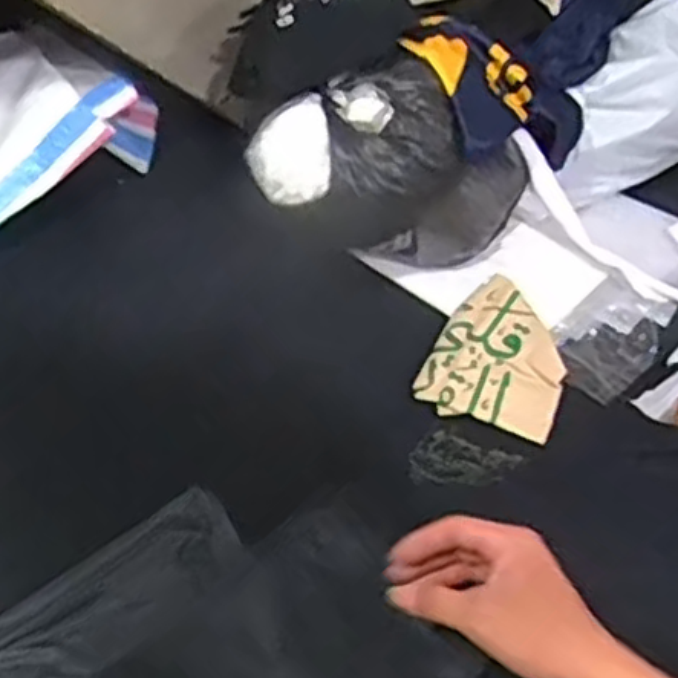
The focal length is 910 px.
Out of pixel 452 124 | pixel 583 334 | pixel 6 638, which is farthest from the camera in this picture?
pixel 583 334

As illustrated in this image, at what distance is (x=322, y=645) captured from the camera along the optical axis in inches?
26.63

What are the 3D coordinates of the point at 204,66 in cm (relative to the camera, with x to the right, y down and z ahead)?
(-14.3, -28.4, 97.9)

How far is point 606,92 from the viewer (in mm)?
969

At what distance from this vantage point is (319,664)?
66.5 centimetres

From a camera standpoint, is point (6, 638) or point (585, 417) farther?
point (585, 417)

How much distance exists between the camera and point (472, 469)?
807 mm

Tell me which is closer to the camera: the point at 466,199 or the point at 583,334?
the point at 466,199

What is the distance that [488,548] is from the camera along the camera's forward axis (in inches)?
22.21

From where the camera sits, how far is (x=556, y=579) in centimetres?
53.8

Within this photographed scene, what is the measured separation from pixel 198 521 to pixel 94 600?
106mm

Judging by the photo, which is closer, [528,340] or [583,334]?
[528,340]

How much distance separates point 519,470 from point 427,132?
296 mm

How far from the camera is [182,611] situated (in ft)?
2.256

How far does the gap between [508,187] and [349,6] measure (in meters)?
0.219

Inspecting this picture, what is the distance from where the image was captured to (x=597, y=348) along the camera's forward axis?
92.4cm

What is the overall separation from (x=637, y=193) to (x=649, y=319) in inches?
6.66

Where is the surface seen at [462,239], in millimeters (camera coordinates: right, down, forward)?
(112, -90, 879)

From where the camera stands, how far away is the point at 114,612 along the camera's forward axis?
68.8 centimetres

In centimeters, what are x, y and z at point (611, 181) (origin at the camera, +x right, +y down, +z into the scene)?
(28.5, -16.4, 103.0)

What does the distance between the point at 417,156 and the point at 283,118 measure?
117 millimetres

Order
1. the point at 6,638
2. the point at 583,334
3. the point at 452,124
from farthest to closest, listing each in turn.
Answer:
the point at 583,334 > the point at 452,124 > the point at 6,638

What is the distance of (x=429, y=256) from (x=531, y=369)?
14.4 centimetres
